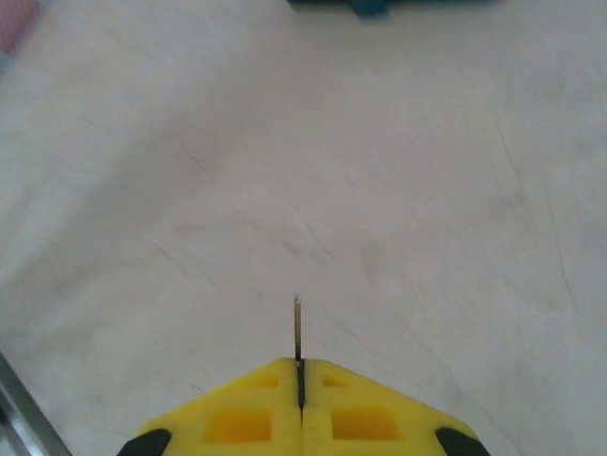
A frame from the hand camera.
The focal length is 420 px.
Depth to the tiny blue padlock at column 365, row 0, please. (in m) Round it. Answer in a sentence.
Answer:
The camera is 0.29 m from the tiny blue padlock at column 365, row 0.
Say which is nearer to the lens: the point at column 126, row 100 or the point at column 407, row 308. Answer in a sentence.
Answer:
Pretty sure it's the point at column 407, row 308.
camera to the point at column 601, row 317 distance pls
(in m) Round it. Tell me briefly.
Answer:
0.19 m from the camera.
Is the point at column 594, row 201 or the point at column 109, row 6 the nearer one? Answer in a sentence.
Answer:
That would be the point at column 594, row 201.
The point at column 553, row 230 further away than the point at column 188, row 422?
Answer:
Yes
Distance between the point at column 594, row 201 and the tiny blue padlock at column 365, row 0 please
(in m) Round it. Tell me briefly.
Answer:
Just about 0.19 m.
